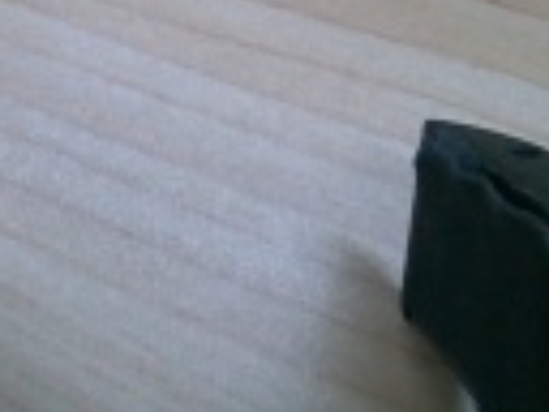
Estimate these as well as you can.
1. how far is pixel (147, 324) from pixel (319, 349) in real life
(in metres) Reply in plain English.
About 0.019 m, straight-line.
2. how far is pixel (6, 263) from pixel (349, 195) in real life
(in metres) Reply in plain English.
About 0.043 m, straight-line.
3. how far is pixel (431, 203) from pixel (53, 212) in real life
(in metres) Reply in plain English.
About 0.043 m, straight-line.
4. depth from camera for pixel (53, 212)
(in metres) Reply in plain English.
Close to 0.110 m.
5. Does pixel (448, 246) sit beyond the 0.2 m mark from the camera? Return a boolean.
False
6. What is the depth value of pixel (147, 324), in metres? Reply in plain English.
Around 0.107 m.
